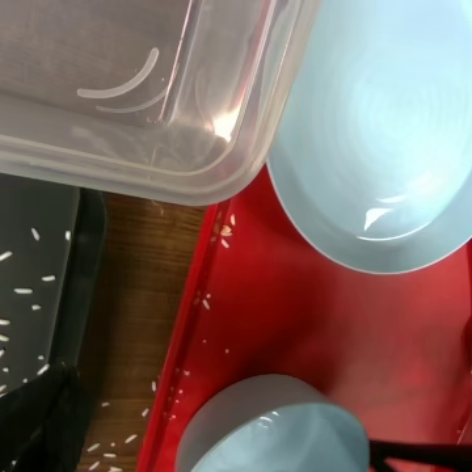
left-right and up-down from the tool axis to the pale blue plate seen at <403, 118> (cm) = right by 6.4, up by 2.5
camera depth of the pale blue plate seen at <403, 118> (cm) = 24.8
